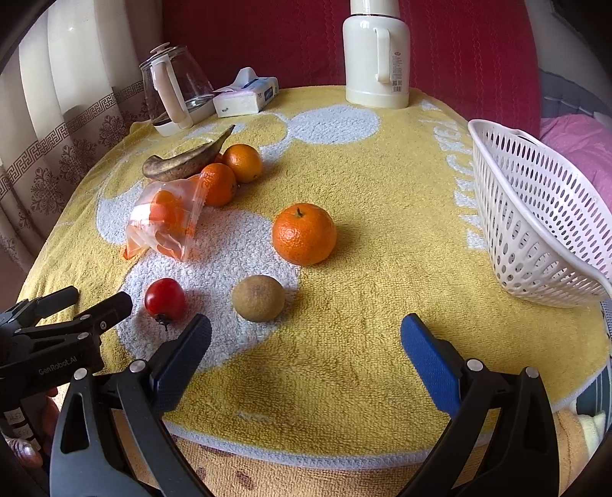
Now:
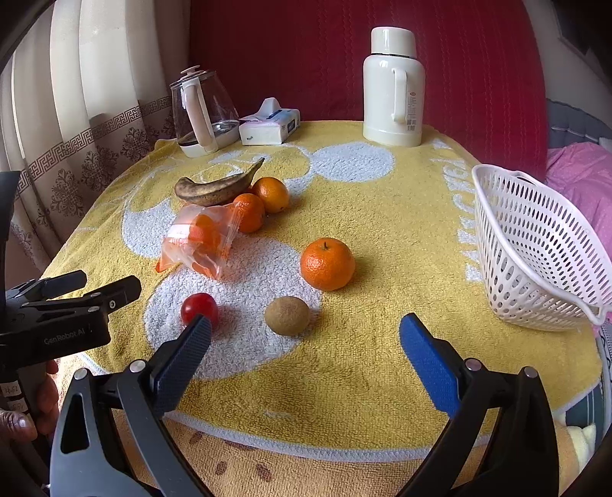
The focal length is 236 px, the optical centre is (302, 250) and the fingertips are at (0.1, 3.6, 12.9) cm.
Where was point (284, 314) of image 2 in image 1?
[253, 297]
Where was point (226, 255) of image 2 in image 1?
[192, 233]
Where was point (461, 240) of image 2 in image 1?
[459, 203]
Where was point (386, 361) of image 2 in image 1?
[378, 348]
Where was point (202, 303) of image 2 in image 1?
[164, 290]
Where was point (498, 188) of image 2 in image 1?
[497, 146]
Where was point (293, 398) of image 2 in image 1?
[269, 398]
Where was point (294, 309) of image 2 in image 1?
[264, 291]
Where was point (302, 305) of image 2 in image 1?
[274, 285]
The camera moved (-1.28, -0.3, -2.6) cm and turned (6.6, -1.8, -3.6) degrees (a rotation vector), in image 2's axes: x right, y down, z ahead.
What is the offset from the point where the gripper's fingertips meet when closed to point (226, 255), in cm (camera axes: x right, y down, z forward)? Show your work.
Same point in image 1: (192, 233)
Lens distortion: too large to triangulate
Depth by eye ≈ 19.2 cm
Right of the camera ≈ -6.5 cm
Down from the camera ≈ 0.4 cm
From the fingertips = (right, down, depth) - fingertips = (-6.5, 0.4, 19.2) - (0.1, 3.6, 12.9) = (-6.6, -3.2, 6.3) cm
Between the fingers? no
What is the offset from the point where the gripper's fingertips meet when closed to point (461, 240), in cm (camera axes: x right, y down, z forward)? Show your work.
Same point in image 1: (459, 203)
Lens distortion: too large to triangulate
Depth by eye ≈ 20.1 cm
Right of the camera ≈ 16.2 cm
Down from the camera ≈ -1.1 cm
From the fingertips = (right, down, depth) - fingertips = (16.2, -1.1, 20.1) - (0.1, 3.6, 12.9) = (16.1, -4.7, 7.2) cm
Between the fingers? no
